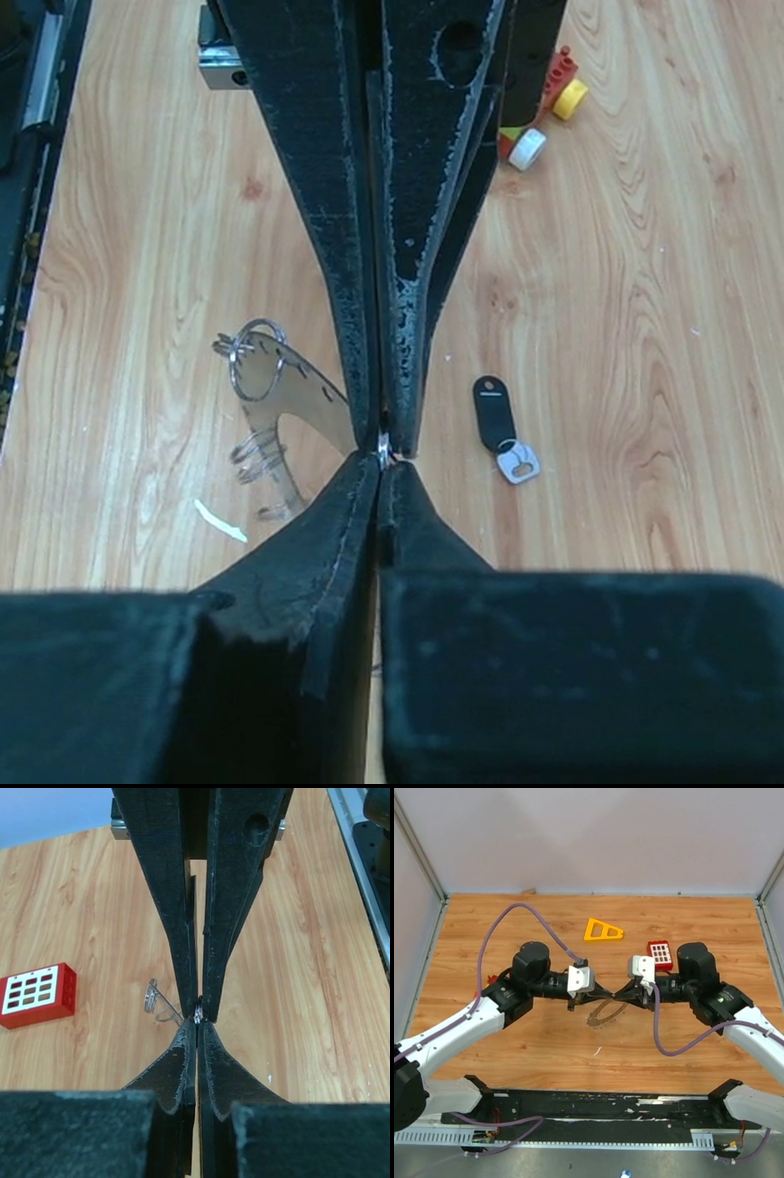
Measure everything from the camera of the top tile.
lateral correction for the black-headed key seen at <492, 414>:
right 5 cm
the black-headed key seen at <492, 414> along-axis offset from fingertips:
17 cm
